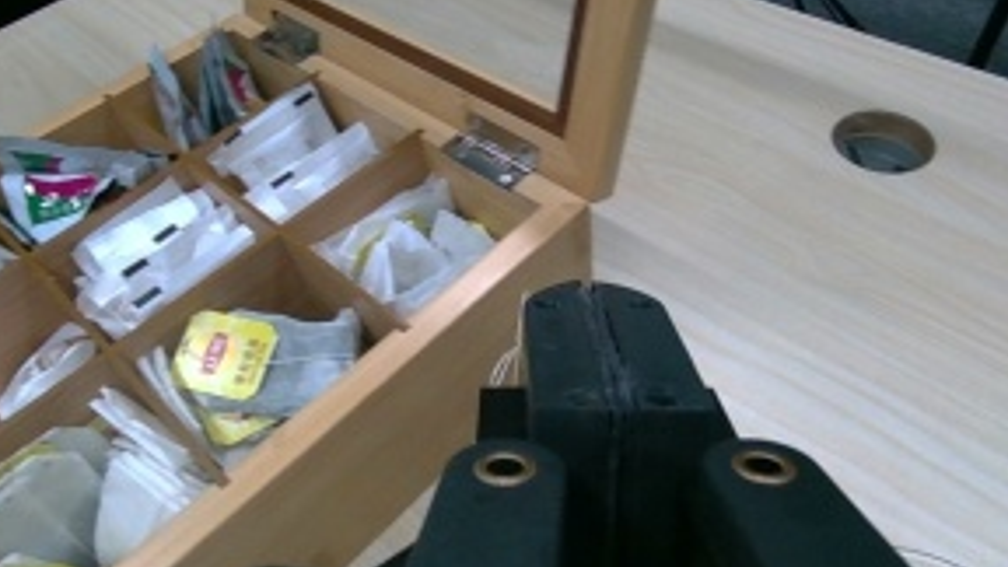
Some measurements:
**Question:** Identify whichever of the teabag at (183,127) and the yellow tag at (225,351) lies farther from the camera.
**Answer:** teabag

**Question:** Estimate how far from the lens the box at (295,509) is. (Unit: m) No need to be exact. Just the number.
**Answer:** 0.23

**Question:** I'm wondering whether the yellow tag at (225,351) is less wide than 0.044 m. True or false?
**Answer:** True.

